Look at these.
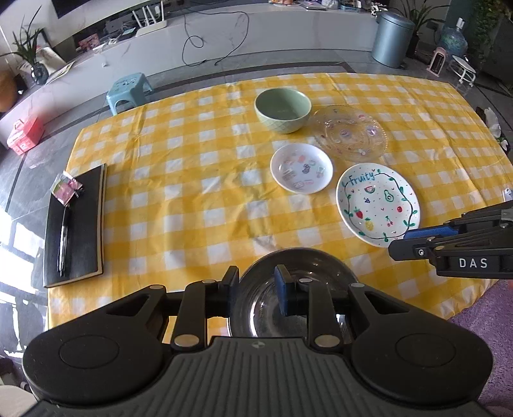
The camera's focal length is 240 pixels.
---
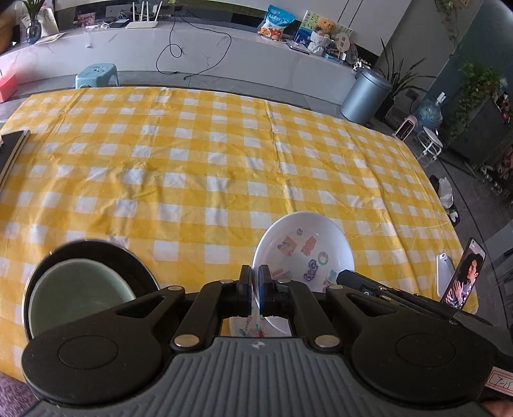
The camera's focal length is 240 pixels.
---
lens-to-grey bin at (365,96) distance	136.6 cm
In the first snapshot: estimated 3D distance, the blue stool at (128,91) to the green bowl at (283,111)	97.0 cm
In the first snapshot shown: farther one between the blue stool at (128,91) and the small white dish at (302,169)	the blue stool
